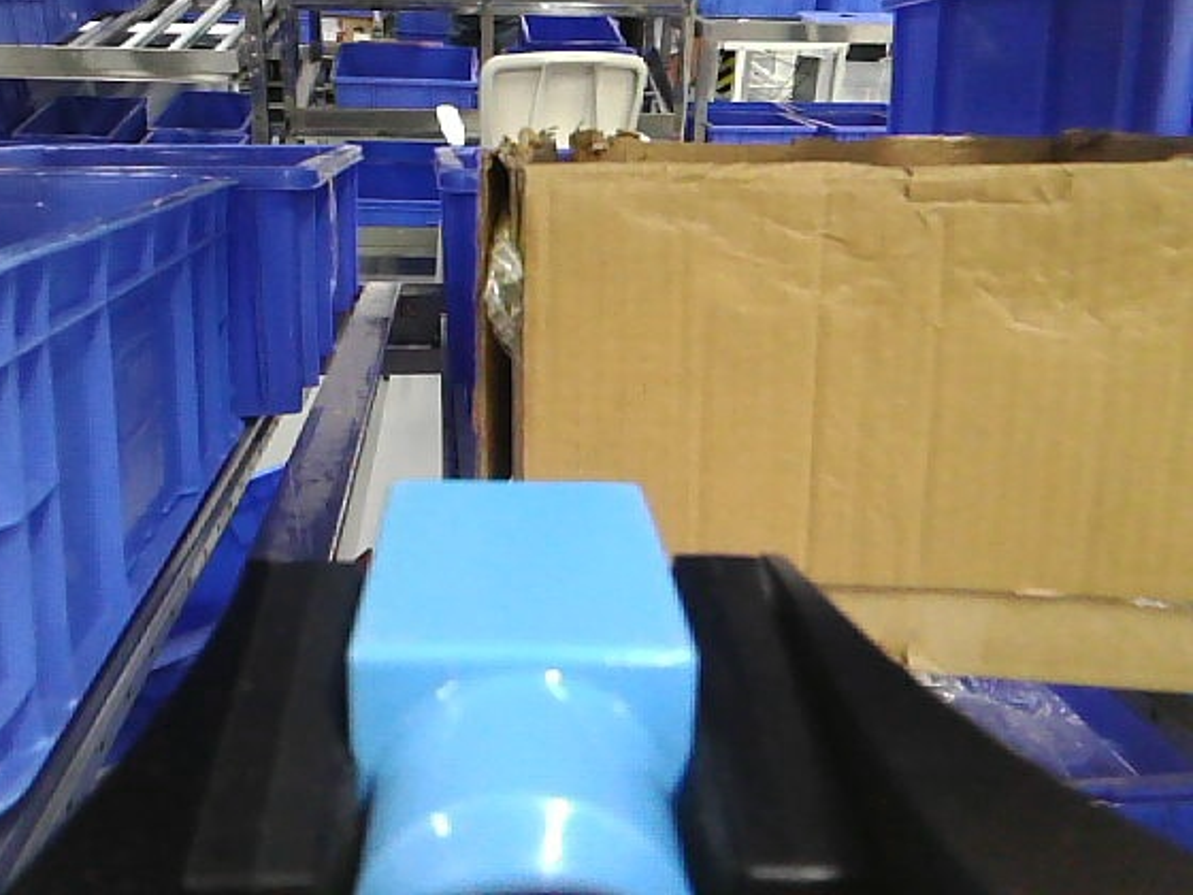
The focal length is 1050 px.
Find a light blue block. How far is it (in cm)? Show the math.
Pixel: (523, 672)
Edge pixels: (348, 687), (695, 687)
Size in pixels = 695 - 348 = 347 px
Actual size: about 2.8 cm
Distance from the camera = focal length * actual size / size in pixels = 1050 * 2.8 / 347 = 8.5 cm
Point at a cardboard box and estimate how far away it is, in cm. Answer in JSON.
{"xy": [853, 363], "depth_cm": 38.5}
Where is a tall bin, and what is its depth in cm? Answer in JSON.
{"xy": [24, 491], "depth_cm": 32.5}
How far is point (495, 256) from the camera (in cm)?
39.3
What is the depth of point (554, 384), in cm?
39.2
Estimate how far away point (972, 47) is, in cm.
96.2
